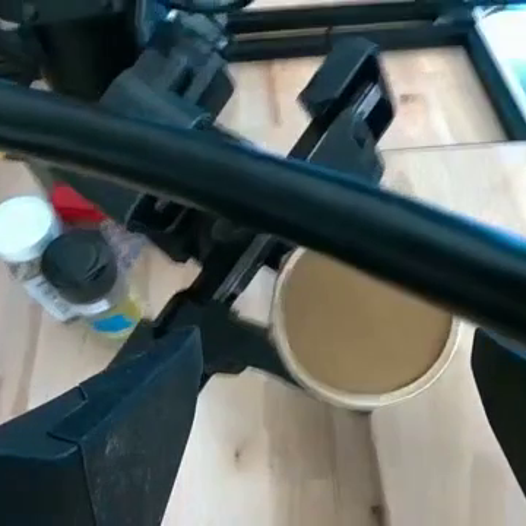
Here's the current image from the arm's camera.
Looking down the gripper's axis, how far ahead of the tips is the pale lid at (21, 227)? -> Looks like 196 mm.
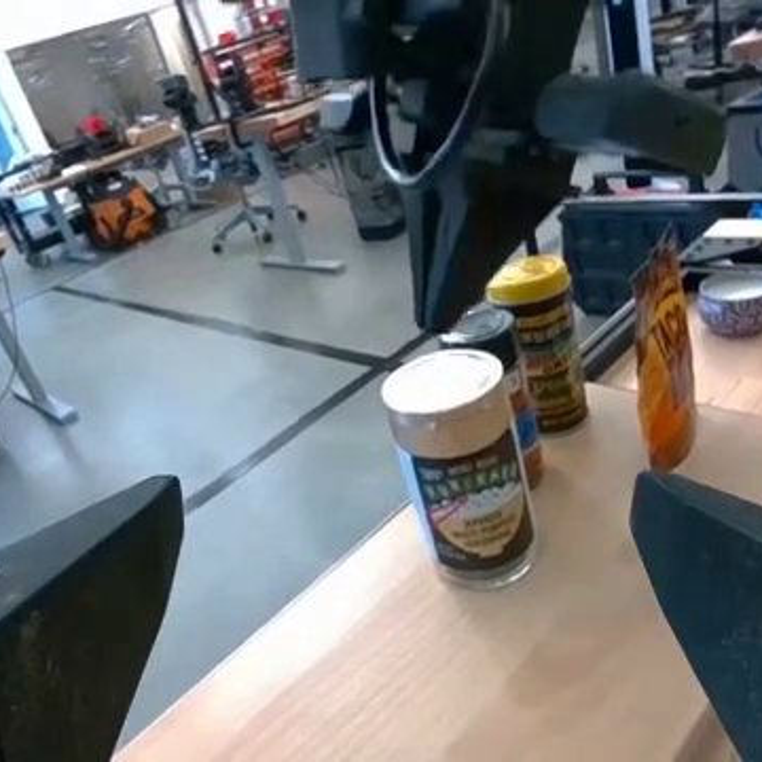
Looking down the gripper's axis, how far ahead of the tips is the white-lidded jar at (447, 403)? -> Looks like 190 mm.
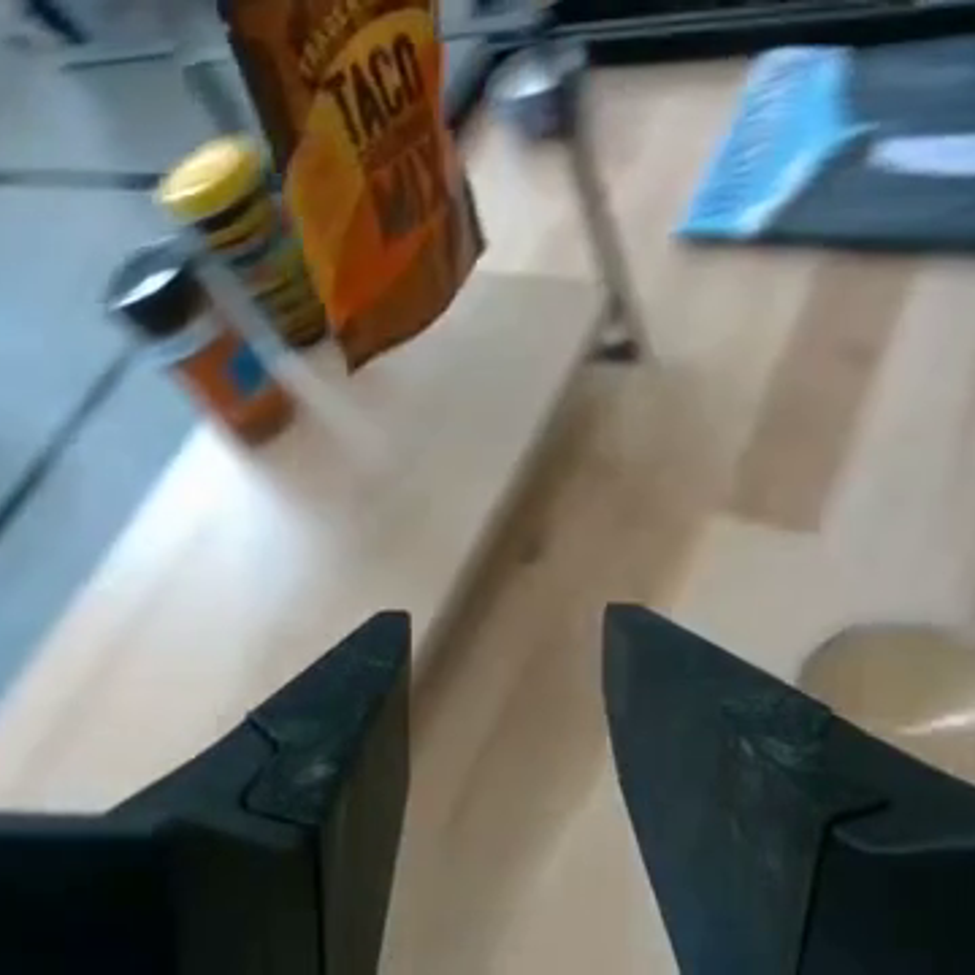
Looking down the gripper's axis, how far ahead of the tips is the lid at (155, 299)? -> Looks like 292 mm.
